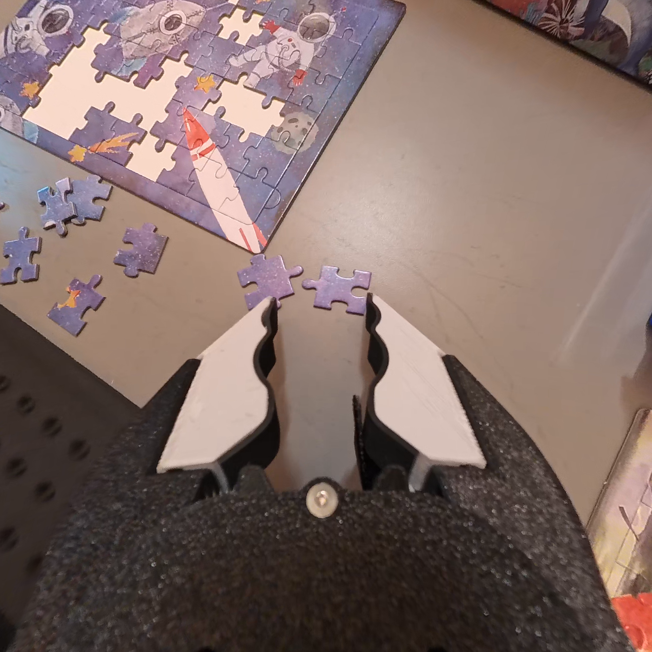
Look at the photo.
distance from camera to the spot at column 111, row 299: 18 centimetres
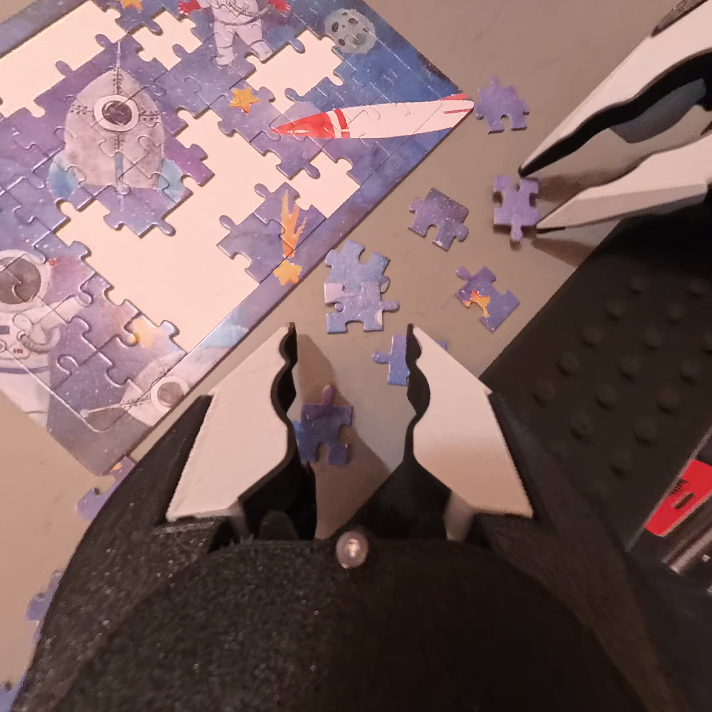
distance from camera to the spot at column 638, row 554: 17 centimetres
